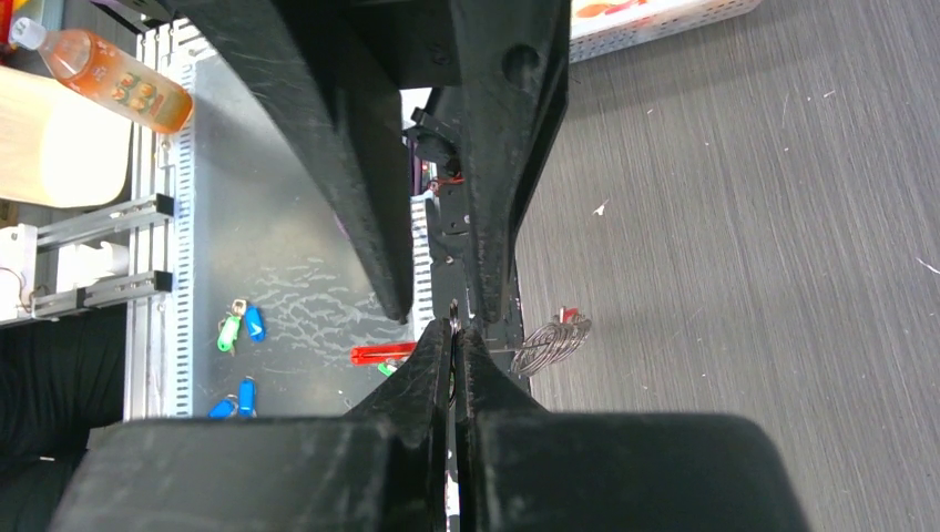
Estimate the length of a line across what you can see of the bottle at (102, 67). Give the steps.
True span ~ 7.4 cm
Endpoints: (87, 97), (114, 46)
Apparent span = sqrt((114 - 87)**2 + (97 - 46)**2) = 58 px
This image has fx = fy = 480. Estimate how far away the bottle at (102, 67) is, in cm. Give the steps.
Depth = focal length * true span / apparent span = 480 * 7.4 / 58 = 61.2 cm
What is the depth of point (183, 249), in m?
0.693
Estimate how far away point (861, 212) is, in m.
0.447
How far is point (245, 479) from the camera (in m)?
0.031
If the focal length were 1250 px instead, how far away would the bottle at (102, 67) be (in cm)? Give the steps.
Depth = focal length * true span / apparent span = 1250 * 7.4 / 58 = 159.5 cm
